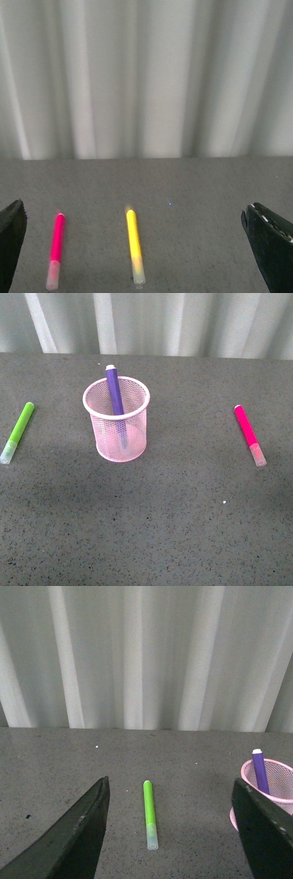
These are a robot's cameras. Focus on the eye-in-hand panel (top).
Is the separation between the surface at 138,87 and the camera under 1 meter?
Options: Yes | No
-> Yes
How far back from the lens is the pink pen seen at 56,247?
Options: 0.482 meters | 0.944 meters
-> 0.482 meters
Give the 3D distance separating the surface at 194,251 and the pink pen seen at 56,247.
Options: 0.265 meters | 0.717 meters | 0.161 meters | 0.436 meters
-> 0.161 meters
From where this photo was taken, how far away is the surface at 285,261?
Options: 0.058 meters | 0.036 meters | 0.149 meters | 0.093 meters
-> 0.093 meters
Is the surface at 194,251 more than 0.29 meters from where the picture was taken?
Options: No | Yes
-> Yes
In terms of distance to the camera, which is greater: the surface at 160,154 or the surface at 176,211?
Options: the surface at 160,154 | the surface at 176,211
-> the surface at 160,154
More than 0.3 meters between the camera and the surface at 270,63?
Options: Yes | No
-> Yes
